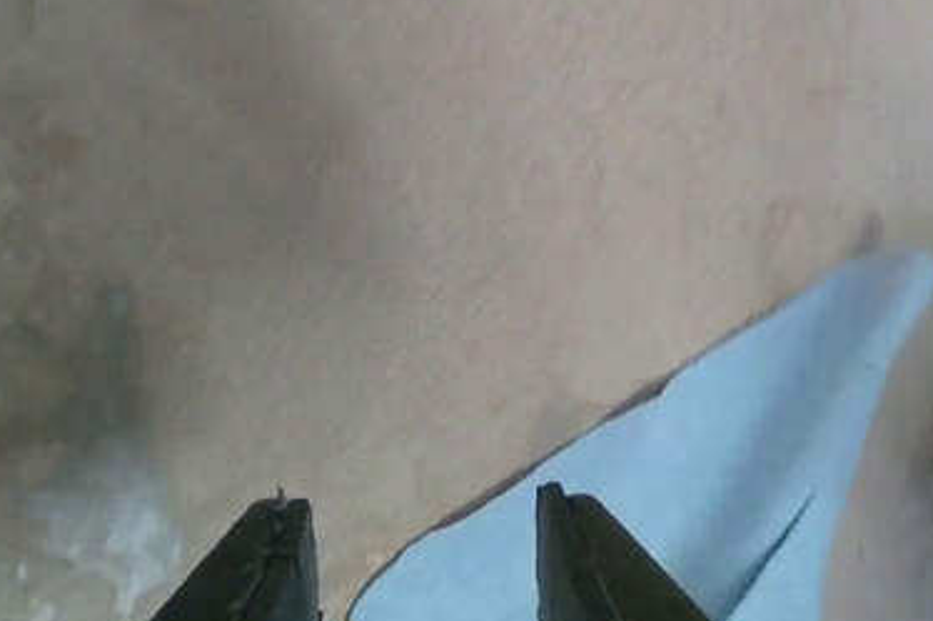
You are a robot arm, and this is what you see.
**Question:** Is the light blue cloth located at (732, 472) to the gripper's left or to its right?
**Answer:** right

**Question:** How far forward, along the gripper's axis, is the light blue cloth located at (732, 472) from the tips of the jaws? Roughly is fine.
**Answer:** 7 cm

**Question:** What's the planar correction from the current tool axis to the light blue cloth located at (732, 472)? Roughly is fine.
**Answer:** 6 cm to the right; 5 cm down

